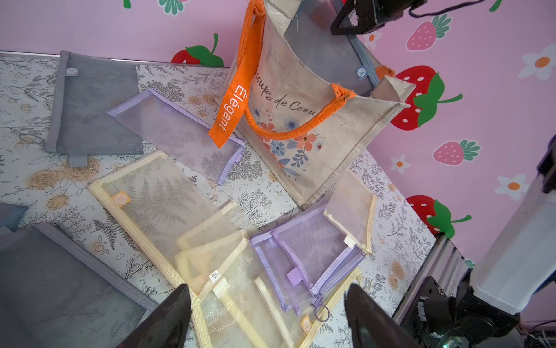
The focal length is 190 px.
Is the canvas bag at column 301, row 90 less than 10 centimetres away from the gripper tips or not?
No
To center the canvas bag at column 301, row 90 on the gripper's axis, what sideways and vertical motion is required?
4.2 centimetres to the right and 7.0 centimetres up
